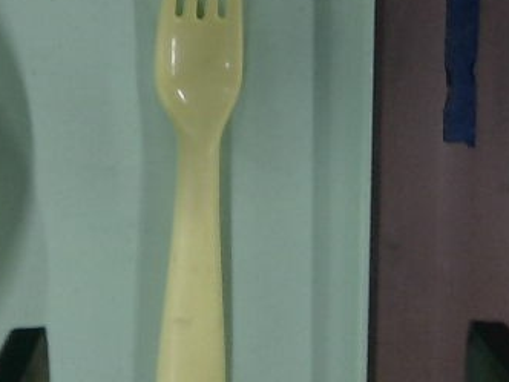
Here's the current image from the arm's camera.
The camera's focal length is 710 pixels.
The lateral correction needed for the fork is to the left.
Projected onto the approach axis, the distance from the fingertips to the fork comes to 50 mm.
